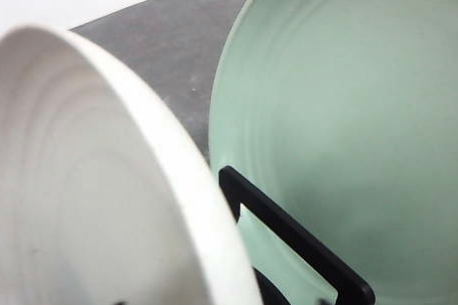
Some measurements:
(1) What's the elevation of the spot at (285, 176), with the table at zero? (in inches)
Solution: 2.3 inches
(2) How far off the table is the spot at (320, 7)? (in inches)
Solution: 5.5 inches
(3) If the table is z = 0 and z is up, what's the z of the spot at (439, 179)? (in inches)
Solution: 3.8 inches
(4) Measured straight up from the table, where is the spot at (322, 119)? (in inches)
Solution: 3.6 inches
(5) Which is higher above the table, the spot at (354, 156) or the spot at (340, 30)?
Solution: the spot at (340, 30)
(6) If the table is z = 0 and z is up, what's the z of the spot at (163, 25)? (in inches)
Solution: 0.0 inches
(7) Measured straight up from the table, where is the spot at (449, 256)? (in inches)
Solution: 3.0 inches
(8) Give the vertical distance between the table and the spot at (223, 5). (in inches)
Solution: 0.0 inches
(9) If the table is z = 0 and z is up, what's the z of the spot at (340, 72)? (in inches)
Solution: 4.5 inches
